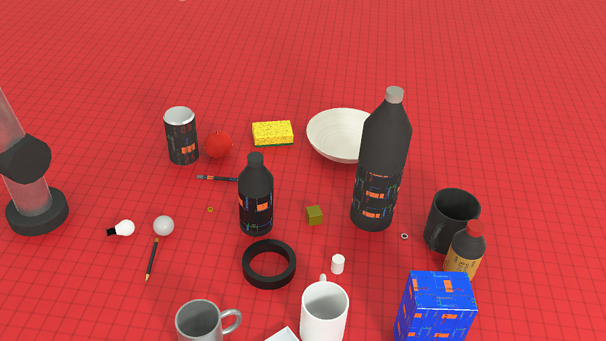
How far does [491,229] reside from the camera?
1.106 metres

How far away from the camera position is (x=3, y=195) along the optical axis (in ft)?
3.643

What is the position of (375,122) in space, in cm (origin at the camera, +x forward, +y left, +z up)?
(93.3, -12.5, 8.4)

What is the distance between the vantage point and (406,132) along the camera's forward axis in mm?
934

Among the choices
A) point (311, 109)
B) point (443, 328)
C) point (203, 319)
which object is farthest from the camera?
point (311, 109)

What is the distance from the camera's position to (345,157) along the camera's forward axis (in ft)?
4.086

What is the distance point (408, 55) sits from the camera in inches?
63.38

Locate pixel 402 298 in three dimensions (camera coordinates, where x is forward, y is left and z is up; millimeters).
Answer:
(857, -159, -205)

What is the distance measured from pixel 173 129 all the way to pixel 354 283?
49.1cm

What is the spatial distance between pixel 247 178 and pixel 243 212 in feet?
0.275

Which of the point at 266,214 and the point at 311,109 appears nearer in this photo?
the point at 266,214

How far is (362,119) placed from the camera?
1313 millimetres

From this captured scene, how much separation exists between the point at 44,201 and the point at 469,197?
817 mm

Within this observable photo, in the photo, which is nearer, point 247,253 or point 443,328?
point 443,328

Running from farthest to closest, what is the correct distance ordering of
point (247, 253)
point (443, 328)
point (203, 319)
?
point (247, 253)
point (203, 319)
point (443, 328)

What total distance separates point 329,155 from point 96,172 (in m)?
0.511

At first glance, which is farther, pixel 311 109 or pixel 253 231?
pixel 311 109

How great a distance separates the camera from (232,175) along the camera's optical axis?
118.8 centimetres

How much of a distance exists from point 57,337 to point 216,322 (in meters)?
0.267

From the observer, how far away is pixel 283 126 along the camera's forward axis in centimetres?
127.5

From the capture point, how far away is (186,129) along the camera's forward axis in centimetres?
113.6

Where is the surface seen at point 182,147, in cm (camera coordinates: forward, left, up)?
(116.2, 26.1, 5.1)

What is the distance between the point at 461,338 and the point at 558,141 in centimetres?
72.9
